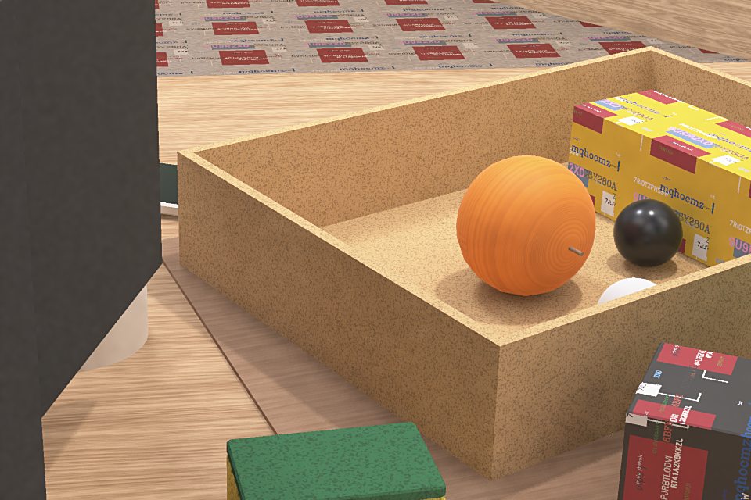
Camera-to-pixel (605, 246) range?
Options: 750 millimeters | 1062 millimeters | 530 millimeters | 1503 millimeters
1062 millimeters
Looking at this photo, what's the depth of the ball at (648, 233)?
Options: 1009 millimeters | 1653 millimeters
1009 millimeters
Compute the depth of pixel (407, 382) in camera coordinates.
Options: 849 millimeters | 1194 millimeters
849 millimeters
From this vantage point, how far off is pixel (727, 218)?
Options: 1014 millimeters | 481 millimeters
1014 millimeters
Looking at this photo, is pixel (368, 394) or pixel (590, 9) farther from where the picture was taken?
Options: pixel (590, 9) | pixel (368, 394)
pixel (590, 9)
